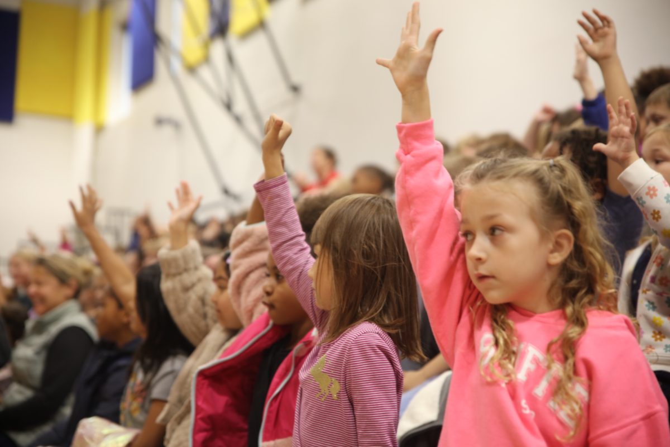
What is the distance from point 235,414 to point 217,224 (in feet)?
12.9

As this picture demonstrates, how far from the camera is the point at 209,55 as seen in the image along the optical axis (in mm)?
8211

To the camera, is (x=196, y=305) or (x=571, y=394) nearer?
(x=571, y=394)

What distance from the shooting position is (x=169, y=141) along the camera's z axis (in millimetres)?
9773

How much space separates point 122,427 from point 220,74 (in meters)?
6.39

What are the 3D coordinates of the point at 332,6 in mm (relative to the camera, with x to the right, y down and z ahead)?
(-22, -1884, 6172)

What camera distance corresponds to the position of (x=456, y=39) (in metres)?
4.66

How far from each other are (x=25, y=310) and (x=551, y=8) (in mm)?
3558

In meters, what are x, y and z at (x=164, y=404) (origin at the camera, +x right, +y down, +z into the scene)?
(-0.57, 0.60, 2.36)

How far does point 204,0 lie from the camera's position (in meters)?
8.41

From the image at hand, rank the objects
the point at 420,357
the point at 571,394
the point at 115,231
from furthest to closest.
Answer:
the point at 115,231 → the point at 420,357 → the point at 571,394

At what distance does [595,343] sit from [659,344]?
0.44 meters

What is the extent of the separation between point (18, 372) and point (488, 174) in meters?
3.02

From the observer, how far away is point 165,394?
7.74 feet

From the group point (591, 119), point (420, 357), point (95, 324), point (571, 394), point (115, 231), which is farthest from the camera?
point (115, 231)

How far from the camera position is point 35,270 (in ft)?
12.7

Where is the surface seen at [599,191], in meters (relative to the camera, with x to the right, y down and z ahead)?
(0.69, -0.08, 1.86)

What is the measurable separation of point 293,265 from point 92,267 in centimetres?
321

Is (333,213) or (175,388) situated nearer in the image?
(333,213)

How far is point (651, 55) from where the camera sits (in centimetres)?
331

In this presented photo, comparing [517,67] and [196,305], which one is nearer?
[196,305]

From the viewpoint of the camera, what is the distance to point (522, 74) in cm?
414

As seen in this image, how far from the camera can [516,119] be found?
4156 mm
